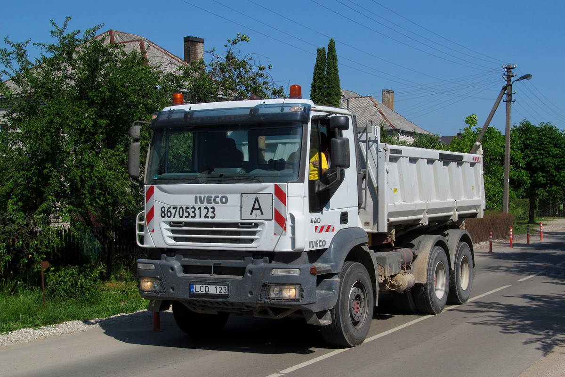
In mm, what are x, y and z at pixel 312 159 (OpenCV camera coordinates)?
(345, -324, 6105)

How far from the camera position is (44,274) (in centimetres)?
1153

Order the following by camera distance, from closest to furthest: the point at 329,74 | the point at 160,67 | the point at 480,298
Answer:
1. the point at 480,298
2. the point at 160,67
3. the point at 329,74

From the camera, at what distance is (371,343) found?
695 cm

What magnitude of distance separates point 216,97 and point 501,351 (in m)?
10.9

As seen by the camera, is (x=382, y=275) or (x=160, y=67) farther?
(x=160, y=67)

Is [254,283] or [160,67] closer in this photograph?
[254,283]

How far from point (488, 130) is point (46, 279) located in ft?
85.9

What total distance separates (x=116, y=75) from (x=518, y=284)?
10233 mm

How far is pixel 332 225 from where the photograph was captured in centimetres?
640

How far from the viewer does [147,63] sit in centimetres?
1311

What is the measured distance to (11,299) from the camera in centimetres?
1003

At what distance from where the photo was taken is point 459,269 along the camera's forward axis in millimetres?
10008

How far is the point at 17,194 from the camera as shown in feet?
35.5

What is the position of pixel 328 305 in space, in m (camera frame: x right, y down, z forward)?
(0.52, 1.32, 6.05)

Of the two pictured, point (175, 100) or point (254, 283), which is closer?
point (254, 283)

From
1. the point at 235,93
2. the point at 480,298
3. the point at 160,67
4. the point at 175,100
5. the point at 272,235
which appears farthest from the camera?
the point at 235,93

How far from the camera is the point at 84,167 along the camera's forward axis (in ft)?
35.5

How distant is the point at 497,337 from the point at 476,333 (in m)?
0.29

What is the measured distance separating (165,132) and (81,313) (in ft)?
13.3

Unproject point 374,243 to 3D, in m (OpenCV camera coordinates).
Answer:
(1.36, 0.81, 7.96)

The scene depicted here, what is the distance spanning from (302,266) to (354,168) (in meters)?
1.78

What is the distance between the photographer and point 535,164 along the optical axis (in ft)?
127
